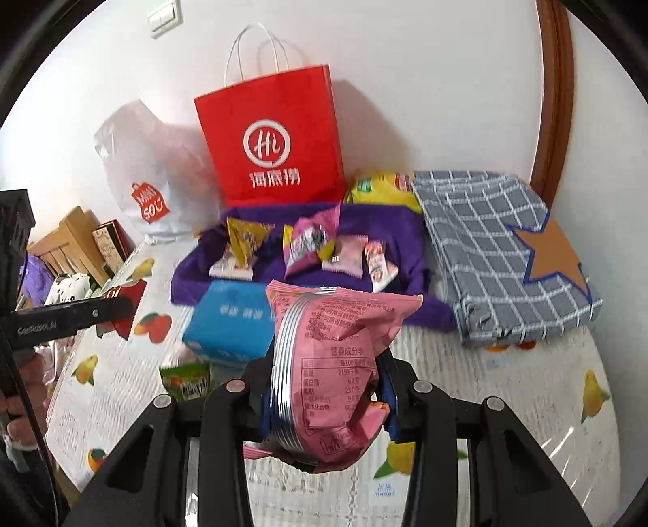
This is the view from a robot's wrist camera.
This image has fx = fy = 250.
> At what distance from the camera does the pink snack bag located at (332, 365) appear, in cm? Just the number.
8.1
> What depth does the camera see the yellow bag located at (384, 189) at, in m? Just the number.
0.421
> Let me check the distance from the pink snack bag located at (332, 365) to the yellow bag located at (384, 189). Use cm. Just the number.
40.0
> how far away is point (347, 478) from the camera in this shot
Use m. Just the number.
0.159
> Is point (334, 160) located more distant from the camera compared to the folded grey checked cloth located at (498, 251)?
yes
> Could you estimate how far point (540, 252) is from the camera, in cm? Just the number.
28.0
